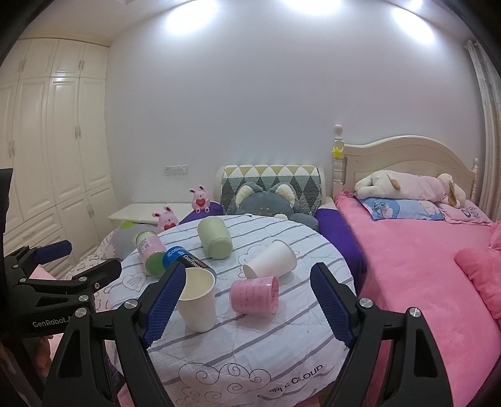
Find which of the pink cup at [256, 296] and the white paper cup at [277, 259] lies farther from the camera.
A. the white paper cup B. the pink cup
A
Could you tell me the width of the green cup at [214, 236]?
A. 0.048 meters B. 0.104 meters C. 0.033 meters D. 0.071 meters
D
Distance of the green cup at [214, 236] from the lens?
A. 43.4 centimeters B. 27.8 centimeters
A
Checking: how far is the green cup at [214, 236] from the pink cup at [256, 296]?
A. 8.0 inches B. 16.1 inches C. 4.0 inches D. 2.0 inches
A
